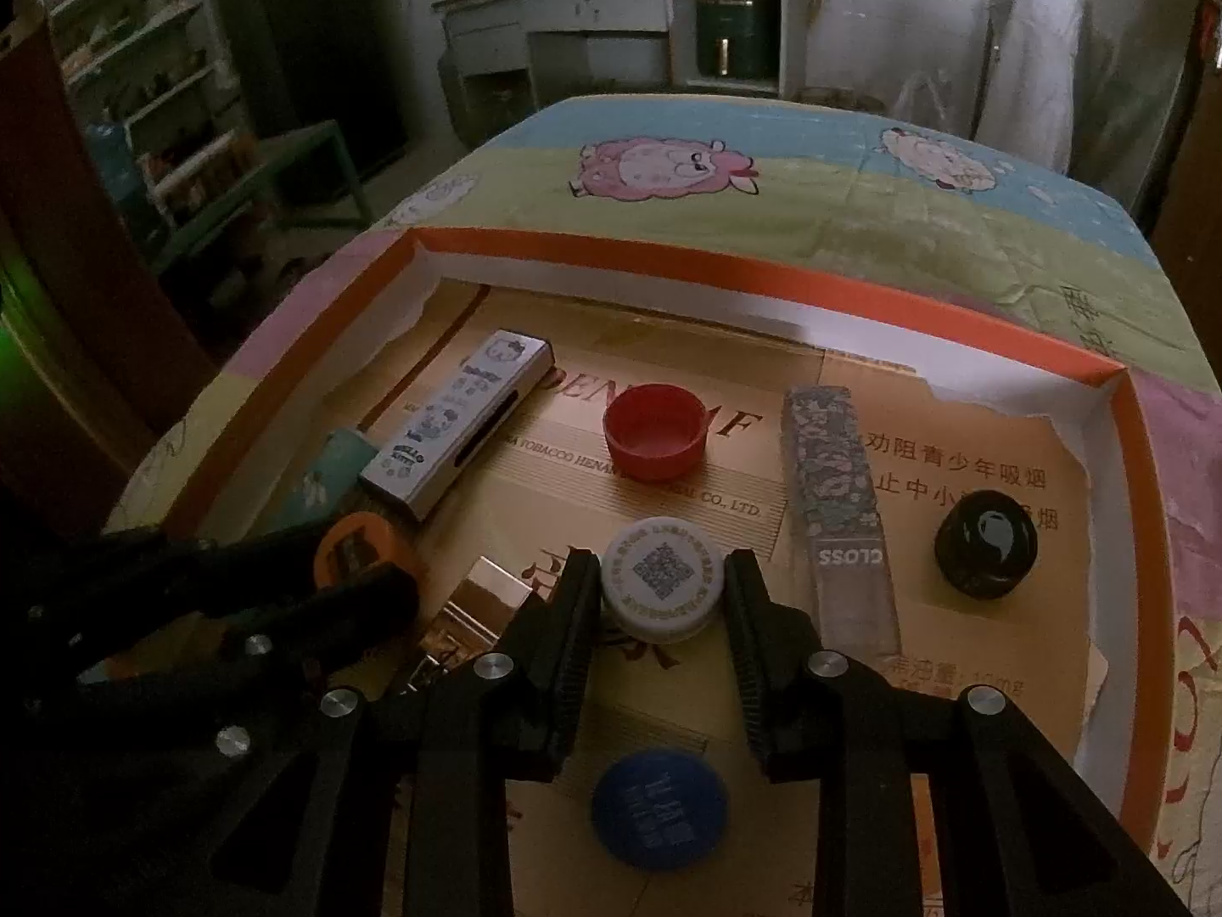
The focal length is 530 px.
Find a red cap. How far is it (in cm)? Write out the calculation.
Location: (653, 424)
Opposite edges: (604, 432), (705, 432)
Apparent size = 705 − 604 = 101 px
True size ≈ 2.9 cm
Distance = focal length × true size / apparent size = 530 × 2.9 / 101 = 15.2 cm
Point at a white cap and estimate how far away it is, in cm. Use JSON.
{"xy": [663, 570], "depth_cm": 11.8}
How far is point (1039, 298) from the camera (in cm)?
20.5
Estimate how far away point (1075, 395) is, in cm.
14.2
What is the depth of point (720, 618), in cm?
12.3
